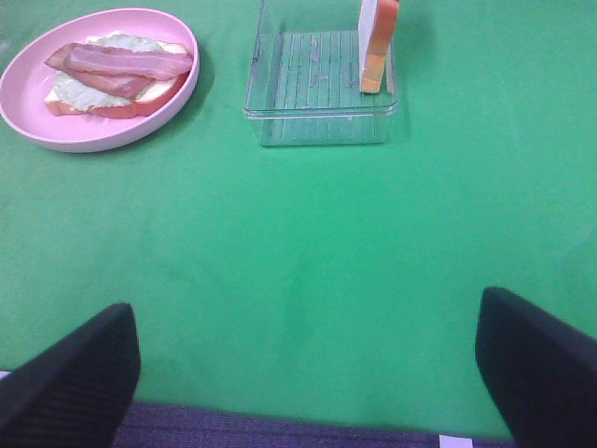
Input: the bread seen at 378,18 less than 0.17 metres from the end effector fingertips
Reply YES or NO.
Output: NO.
